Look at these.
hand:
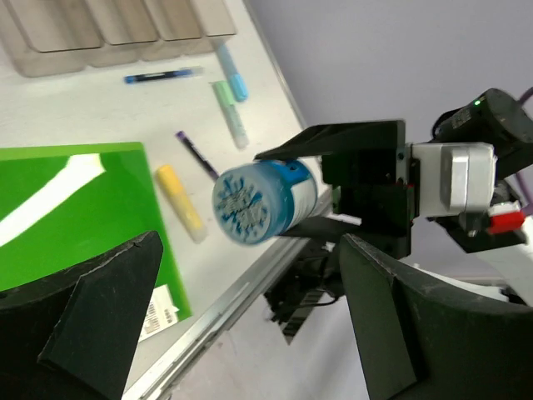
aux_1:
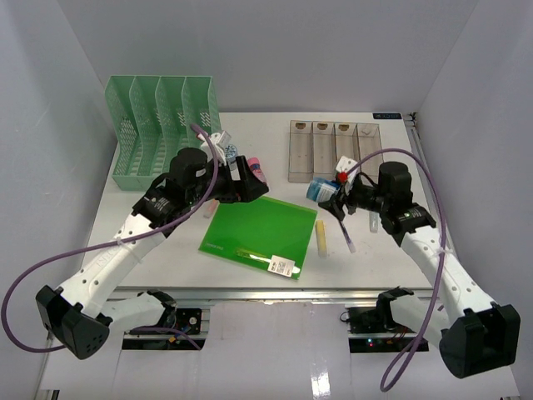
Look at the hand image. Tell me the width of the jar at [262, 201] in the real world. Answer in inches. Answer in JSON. {"estimate_in": 2.4}
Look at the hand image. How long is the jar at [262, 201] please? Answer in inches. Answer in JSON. {"estimate_in": 3.5}
